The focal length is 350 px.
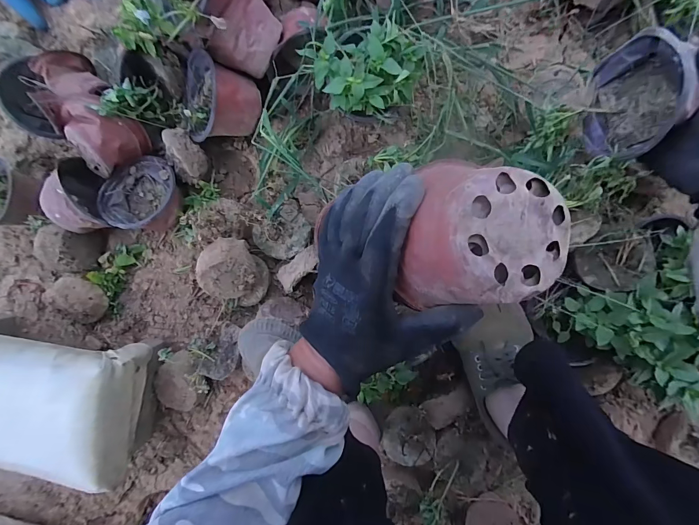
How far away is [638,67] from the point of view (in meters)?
0.312

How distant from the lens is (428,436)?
1.565ft

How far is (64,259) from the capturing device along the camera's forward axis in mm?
492

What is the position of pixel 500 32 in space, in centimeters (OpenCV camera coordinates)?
(21.1, -32.2, 48.3)

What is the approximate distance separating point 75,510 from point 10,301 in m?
0.361

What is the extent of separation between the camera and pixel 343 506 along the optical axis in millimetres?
262

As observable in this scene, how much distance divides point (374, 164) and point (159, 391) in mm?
456

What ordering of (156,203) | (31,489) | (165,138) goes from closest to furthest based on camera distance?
(165,138) → (156,203) → (31,489)

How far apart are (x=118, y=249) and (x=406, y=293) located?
1.615 ft

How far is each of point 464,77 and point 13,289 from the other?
77.9 centimetres

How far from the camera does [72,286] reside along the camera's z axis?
0.501 m

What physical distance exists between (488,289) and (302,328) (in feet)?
0.482

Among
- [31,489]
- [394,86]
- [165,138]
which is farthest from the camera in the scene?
[31,489]

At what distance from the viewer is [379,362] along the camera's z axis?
0.786 ft

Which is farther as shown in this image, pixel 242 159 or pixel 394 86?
pixel 242 159

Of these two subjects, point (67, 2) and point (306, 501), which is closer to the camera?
point (306, 501)

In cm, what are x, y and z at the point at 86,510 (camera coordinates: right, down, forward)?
(-43.6, 41.0, 57.1)

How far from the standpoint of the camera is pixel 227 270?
1.448 feet

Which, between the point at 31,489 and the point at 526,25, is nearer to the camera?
the point at 526,25

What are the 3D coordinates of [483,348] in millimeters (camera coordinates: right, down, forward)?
(156, 100, 403)

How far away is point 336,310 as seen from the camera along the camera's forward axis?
0.787 ft

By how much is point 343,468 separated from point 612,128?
16.34 inches

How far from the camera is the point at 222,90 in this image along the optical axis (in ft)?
1.370
